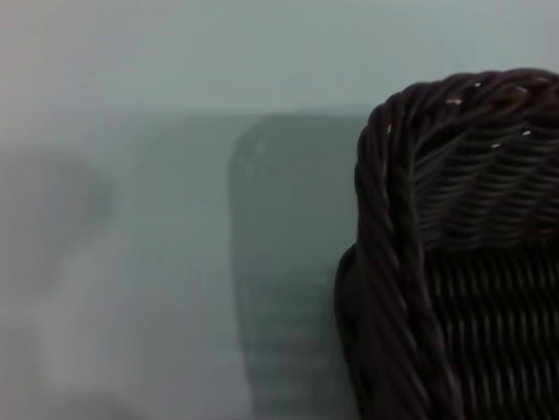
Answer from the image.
Distance, the surface at column 18, row 72 to the surface at column 300, row 27? Answer in centimeters. Tell me briefly.
Looks like 13.7 centimetres.

Distance, the surface at column 37, row 7 to the surface at column 3, row 78? Answer in centimeters. Tell me briefly.
Looks like 3.9 centimetres.

Distance, the surface at column 396, row 26 to the surface at column 533, row 9? Answer in centimeters. Tell me briefly.
Looks like 10.0 centimetres.

Estimate the distance between the camera and the surface at column 25, row 5. Answer in centimeters. Tell me briefly.
32.5 centimetres from the camera.

For the surface at column 396, row 26 and the surface at column 37, row 7, whose distance to the camera is larger? Tell me briefly.
Probably the surface at column 396, row 26.

depth of the surface at column 533, row 9
Answer in centimeters. Tell me briefly.
Roughly 45.4 centimetres from the viewpoint.

